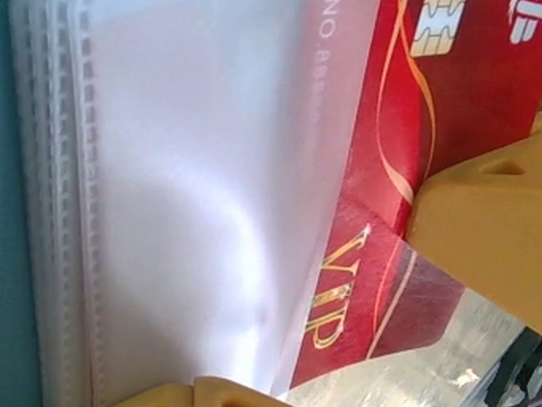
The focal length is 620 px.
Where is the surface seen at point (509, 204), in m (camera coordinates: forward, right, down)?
(0.110, 0.039, 0.000)

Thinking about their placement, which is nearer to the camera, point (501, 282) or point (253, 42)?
point (253, 42)

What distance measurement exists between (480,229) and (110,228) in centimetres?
7.0

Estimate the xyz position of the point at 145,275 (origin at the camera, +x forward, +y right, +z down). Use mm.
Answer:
(77, -16, 9)

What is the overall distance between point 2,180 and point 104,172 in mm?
11

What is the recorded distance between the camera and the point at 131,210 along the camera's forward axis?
2.77 inches

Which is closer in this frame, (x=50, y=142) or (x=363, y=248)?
(x=50, y=142)

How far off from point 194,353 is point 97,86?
4.9 cm

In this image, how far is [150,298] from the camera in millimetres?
80

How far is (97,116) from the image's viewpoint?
0.198 feet

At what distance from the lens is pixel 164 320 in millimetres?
84

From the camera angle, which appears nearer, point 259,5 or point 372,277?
point 259,5

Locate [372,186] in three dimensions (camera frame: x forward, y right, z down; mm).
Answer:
(110, 17, -3)

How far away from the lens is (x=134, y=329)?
0.263 feet

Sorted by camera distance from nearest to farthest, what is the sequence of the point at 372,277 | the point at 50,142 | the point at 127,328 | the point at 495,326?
the point at 50,142
the point at 127,328
the point at 372,277
the point at 495,326

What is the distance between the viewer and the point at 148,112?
0.066 metres

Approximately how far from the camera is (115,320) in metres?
0.076

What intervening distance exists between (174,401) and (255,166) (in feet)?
0.110

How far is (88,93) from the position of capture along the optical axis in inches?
2.30

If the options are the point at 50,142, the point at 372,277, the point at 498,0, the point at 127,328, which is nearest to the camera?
the point at 50,142

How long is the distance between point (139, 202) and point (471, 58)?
0.063m

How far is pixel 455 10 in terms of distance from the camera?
0.319 ft

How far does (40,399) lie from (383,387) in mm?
179
